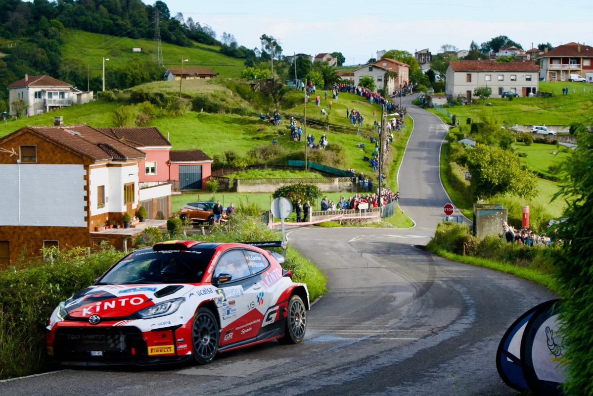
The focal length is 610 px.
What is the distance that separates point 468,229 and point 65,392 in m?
23.0

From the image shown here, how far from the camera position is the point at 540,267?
61.0ft

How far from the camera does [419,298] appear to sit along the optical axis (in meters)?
14.5

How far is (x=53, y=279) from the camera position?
8.60m

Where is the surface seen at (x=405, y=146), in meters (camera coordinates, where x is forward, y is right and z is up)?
(74.62, 13.35, 6.25)

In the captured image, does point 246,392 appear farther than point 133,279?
No

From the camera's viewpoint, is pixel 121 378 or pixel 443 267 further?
pixel 443 267

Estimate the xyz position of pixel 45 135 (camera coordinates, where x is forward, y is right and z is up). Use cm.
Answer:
(3350, -1377, 340)

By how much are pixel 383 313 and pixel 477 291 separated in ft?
13.3

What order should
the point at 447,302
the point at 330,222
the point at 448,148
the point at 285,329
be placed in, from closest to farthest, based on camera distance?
the point at 285,329 < the point at 447,302 < the point at 330,222 < the point at 448,148

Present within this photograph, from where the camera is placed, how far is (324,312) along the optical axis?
1283 cm

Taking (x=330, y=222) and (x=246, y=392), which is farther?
(x=330, y=222)

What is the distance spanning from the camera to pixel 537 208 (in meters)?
47.0

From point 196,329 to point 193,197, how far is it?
145 feet

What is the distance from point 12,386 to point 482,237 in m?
22.4

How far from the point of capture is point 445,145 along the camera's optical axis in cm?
7406

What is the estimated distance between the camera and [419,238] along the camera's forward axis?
33.0 meters

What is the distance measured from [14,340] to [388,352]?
483cm

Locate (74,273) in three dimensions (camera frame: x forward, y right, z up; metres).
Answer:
(8.98, -3.27, -1.11)

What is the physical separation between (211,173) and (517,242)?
41017 mm

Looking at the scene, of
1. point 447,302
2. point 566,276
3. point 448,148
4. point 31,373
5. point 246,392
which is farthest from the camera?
point 448,148

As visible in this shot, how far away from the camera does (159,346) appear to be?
7.04 m

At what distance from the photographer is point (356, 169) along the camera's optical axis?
5978 cm
